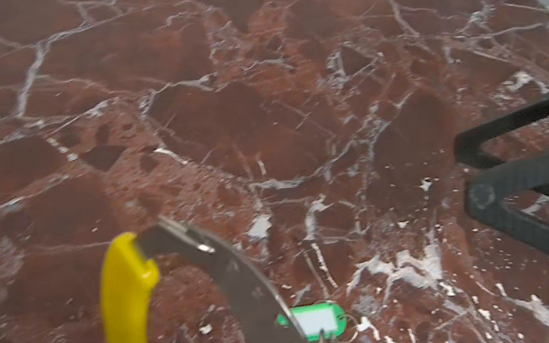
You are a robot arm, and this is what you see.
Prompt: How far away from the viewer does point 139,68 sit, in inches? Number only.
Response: 16.2

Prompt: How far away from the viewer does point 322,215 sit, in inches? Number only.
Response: 14.0

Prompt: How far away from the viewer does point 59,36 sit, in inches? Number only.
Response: 16.4

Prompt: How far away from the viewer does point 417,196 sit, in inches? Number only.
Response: 15.0

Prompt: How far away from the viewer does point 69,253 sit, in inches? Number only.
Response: 12.3

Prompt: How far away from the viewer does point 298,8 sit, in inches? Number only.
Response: 19.8

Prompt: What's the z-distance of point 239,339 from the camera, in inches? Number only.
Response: 11.6

